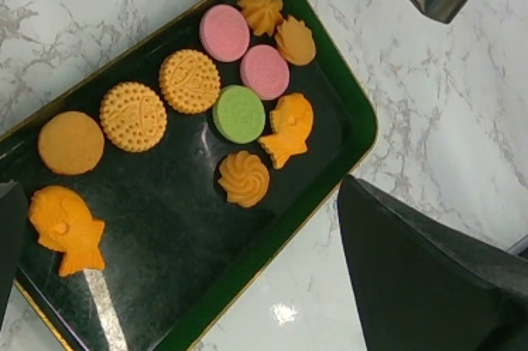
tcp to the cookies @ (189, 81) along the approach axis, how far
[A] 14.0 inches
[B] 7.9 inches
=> B
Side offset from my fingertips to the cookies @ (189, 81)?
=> Right: 0.2 inches.
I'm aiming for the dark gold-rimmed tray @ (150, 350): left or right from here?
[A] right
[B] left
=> B
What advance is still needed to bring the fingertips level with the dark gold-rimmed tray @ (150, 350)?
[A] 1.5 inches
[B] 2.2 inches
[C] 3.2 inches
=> A
